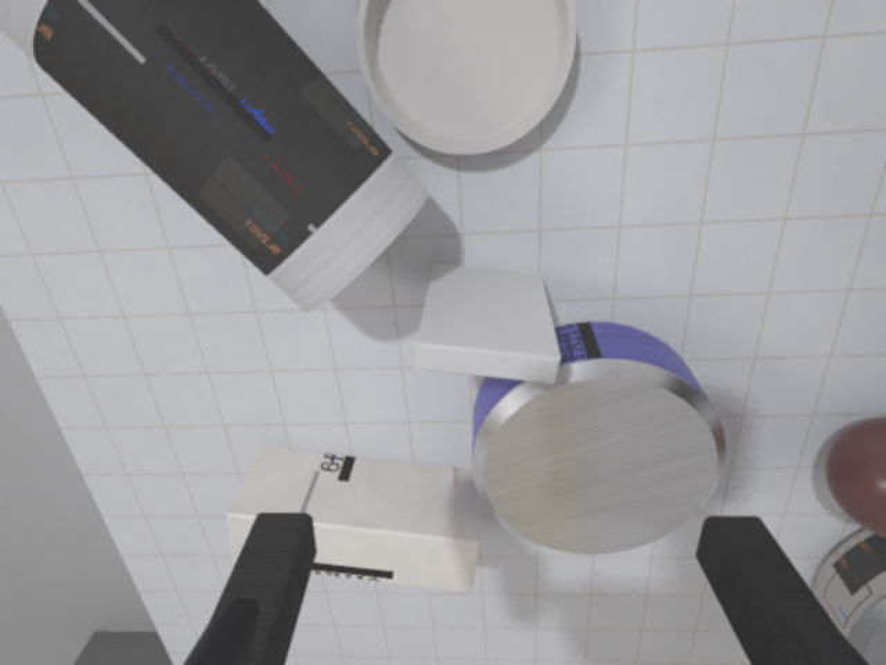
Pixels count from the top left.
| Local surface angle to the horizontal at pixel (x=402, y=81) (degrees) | 0 deg |
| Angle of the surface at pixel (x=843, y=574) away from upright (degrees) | 0 deg |
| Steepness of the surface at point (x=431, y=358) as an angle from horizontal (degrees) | 0 deg |
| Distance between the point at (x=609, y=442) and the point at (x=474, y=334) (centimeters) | 6.6 cm |
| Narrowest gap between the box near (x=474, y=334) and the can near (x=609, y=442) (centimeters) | 1.2 cm |
